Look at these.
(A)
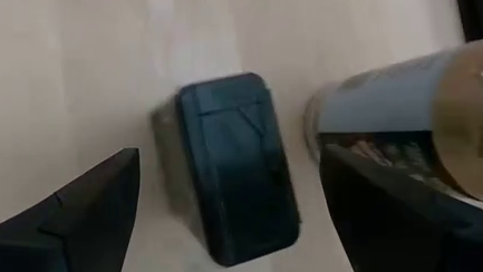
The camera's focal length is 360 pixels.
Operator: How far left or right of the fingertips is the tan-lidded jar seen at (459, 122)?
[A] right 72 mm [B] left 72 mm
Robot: A
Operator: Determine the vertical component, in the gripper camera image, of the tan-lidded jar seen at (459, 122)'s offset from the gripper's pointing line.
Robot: Up 11 mm
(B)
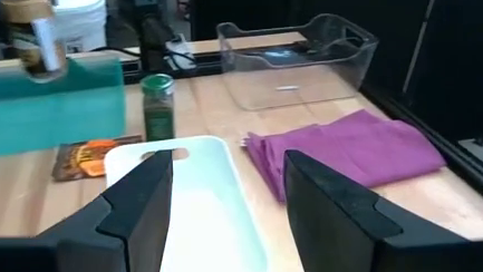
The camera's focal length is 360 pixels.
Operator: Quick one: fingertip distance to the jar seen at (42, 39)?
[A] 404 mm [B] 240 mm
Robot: A
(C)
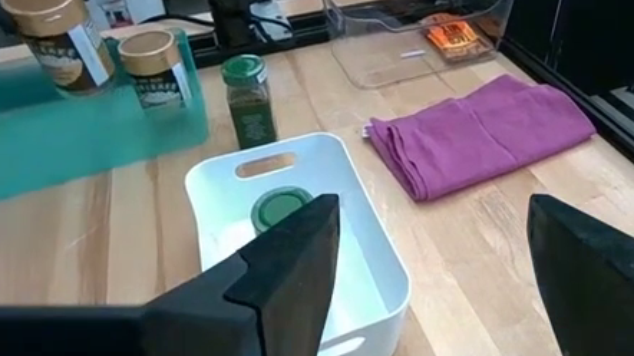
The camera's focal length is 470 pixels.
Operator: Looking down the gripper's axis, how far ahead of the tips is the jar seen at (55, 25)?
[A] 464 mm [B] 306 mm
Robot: B
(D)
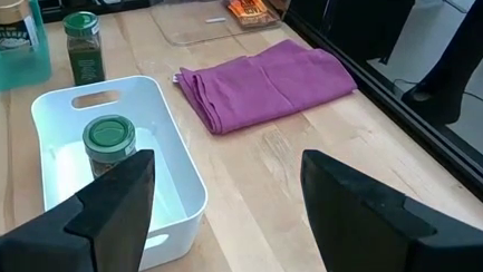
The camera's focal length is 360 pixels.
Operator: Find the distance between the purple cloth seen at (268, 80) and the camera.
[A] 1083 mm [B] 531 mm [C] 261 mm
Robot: B
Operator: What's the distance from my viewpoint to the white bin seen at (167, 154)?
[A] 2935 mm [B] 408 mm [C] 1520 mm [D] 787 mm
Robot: B
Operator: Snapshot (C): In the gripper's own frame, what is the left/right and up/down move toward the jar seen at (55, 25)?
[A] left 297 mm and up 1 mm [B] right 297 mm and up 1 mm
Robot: A
